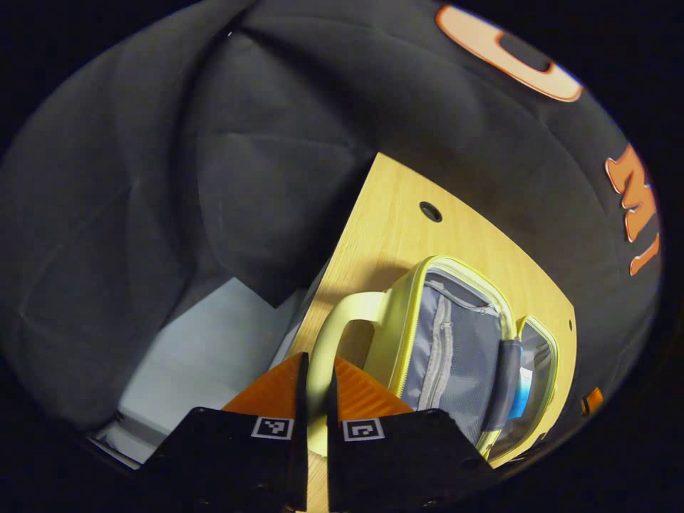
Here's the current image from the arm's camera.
nearer to lens (the suitcase at pixel x=455, y=342 / the pale floor at pixel x=199, y=355): The suitcase
depth reading for the point at x=375, y=149: 498 millimetres
the point at x=229, y=330 camera distance: 782 millimetres
the point at x=246, y=314 depth value: 839 millimetres
greater camera distance (the point at x=390, y=176, the point at x=443, y=321): The point at x=390, y=176
Euclidean the pale floor at pixel x=199, y=355–the suitcase at pixel x=455, y=342: 888 millimetres
lens-to-point at x=505, y=246 distance: 522 millimetres
